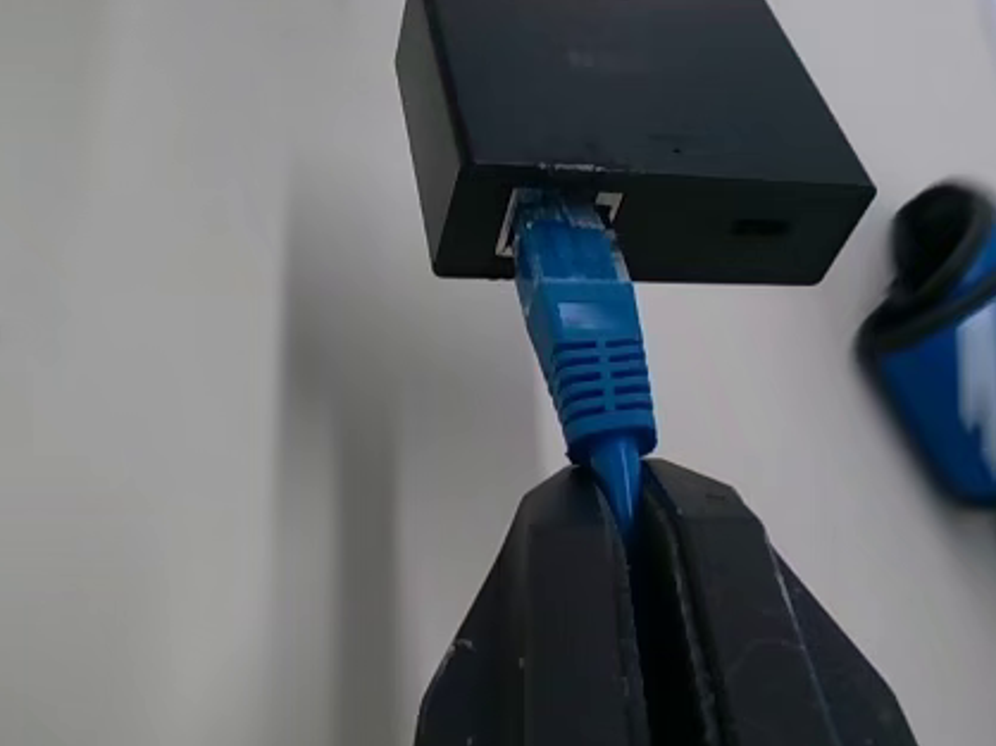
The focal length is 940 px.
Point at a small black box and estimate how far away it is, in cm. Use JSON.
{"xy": [668, 101], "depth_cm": 12.3}
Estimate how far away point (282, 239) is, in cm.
17.0
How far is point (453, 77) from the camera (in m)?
0.114
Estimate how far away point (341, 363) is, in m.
0.168
